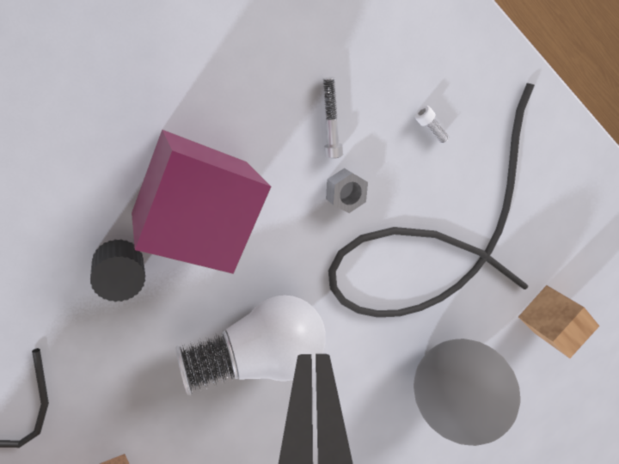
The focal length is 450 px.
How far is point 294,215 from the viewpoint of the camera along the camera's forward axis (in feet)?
0.783

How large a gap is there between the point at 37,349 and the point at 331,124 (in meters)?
0.178

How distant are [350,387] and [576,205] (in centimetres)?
20.6

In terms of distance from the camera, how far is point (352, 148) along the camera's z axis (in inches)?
9.30

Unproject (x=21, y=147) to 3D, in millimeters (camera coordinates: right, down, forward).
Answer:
(-116, -34, 181)

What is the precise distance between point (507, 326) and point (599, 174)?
128mm

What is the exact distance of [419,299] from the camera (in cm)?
29.8

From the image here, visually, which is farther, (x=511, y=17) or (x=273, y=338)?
(x=511, y=17)

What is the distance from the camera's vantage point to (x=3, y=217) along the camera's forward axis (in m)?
0.188

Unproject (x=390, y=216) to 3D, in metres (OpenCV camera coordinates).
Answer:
(0.048, -0.009, 0.263)

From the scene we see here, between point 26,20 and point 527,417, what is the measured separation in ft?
1.504

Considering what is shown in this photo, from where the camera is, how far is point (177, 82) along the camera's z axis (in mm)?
193

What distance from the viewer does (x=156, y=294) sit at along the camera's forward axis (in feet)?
0.744

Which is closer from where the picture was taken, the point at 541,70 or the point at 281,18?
the point at 281,18

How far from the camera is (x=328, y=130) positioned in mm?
221

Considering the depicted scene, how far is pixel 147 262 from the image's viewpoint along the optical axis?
8.61 inches

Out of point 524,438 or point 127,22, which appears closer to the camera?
point 127,22
